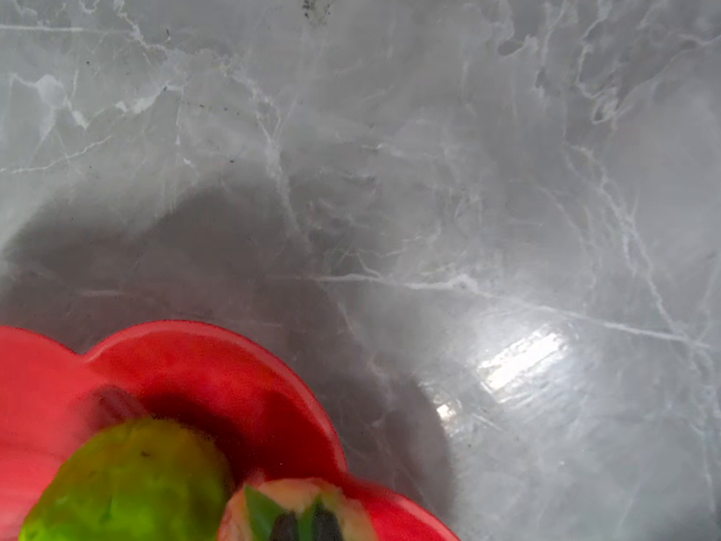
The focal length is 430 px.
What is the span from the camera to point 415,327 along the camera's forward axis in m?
0.165

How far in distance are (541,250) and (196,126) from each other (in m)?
0.132

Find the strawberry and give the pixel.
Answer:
(360, 527)

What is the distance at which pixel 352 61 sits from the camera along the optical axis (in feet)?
0.507

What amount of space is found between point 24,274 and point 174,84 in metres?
0.102

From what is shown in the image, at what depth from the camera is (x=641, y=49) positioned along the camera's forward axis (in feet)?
0.499

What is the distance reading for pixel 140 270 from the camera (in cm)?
16.5

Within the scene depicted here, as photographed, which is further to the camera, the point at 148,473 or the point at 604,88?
the point at 604,88

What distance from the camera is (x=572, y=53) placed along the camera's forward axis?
0.153 meters

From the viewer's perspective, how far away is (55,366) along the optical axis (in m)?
0.131

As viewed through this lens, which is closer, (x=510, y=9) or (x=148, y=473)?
(x=148, y=473)

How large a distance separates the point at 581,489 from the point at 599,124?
0.121m

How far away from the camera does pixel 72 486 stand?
122mm

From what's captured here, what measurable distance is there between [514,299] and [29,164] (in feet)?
0.648

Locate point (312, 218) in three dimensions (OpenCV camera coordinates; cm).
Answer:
(-1.9, -1.8, 16.1)

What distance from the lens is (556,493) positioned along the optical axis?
6.70 inches

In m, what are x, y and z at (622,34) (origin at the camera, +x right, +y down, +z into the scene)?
(0.080, -0.069, 0.152)
